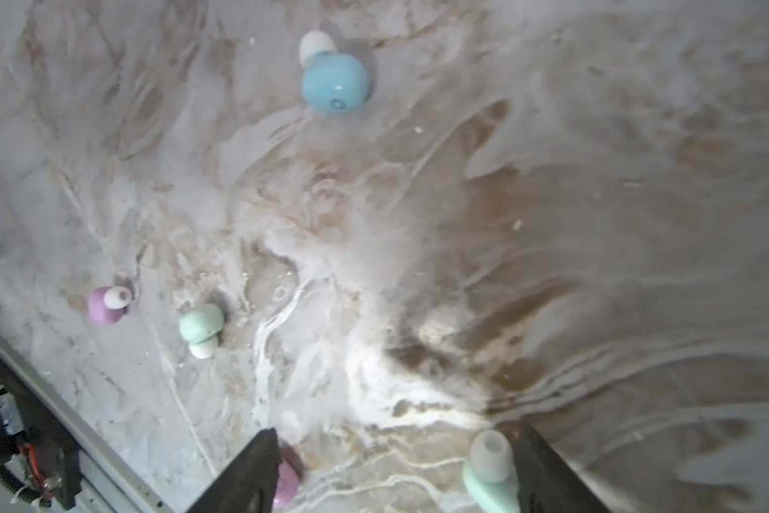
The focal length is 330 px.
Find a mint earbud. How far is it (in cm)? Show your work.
Position in the image: (201, 326)
Edges: (194, 308), (215, 350)
Span in pixels = sqrt((215 - 194)^2 + (350 - 308)^2) = 47 px
Real span ≈ 2.3 cm
Depth = focal length * real span / span in pixels = 330 * 2.3 / 47 = 16.1 cm
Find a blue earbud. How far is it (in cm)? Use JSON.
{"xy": [334, 82], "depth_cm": 9.9}
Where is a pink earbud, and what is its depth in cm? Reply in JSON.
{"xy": [101, 309], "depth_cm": 18.9}
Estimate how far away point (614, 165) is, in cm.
8.2
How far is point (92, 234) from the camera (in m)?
0.206
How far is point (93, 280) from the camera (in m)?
0.214
